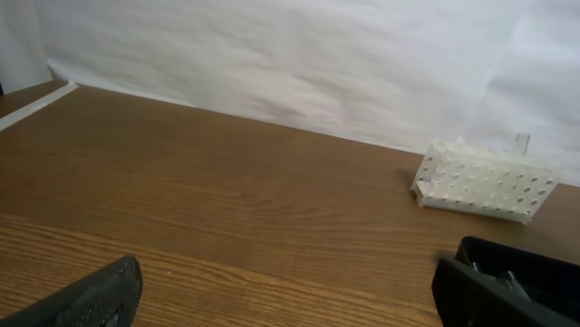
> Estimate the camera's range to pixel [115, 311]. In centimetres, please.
8.5cm
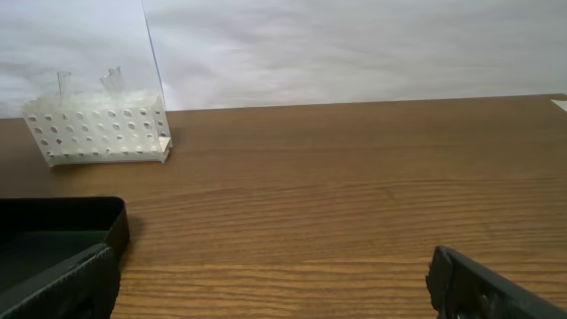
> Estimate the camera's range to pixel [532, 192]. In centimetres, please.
38.5cm
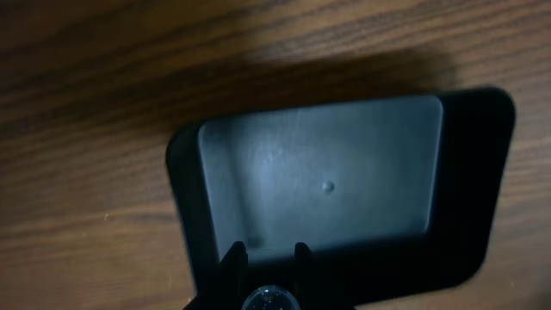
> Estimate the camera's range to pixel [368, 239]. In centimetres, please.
20.7cm
